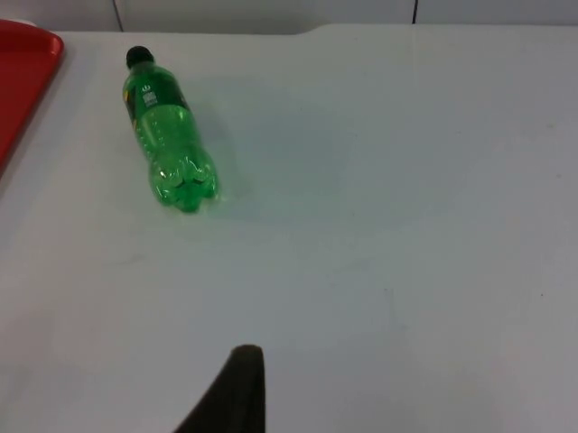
<question>Which is closer to where the photo was taken from, the spot at pixel column 96, row 60 or the spot at pixel column 217, row 244?</question>
<answer>The spot at pixel column 217, row 244, it seems.</answer>
<question>So how far away from us is the spot at pixel column 217, row 395 in this picture?</question>
<answer>Maybe 90mm.</answer>
<question>For this image, is the spot at pixel column 404, row 156 less than 290mm away from the camera?</question>
<answer>no</answer>
<question>does the spot at pixel column 528, row 293 sit further than 200mm away from the lens</question>
<answer>yes</answer>
<question>For this image, determine the depth of the spot at pixel column 304, row 99.</question>
<answer>Roughly 635mm from the viewpoint.</answer>
<question>How far is the spot at pixel column 442, row 362 from where the picture was taken?</question>
<answer>423mm, roughly.</answer>
<question>What's the 3D distance the spot at pixel column 217, row 395 to the spot at pixel column 96, row 60?</question>
<answer>Roughly 692mm.</answer>
<question>what's the real distance the spot at pixel column 404, row 156 to the spot at pixel column 304, row 99</question>
<answer>Roughly 141mm.</answer>
